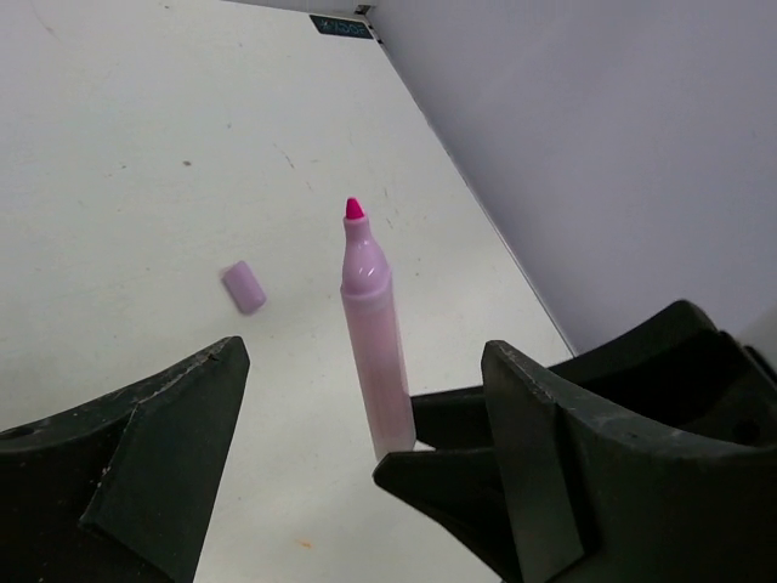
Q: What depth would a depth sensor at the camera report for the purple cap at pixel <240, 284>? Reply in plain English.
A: About 40.2 cm.
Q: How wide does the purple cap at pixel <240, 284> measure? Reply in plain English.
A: I'd say 2.6 cm.
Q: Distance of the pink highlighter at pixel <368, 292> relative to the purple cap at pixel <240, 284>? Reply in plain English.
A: roughly 28.5 cm
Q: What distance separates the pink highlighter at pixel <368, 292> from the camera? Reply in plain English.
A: 14.1 cm.
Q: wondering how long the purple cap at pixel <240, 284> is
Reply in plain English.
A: I'd put the purple cap at pixel <240, 284> at 4.1 cm.
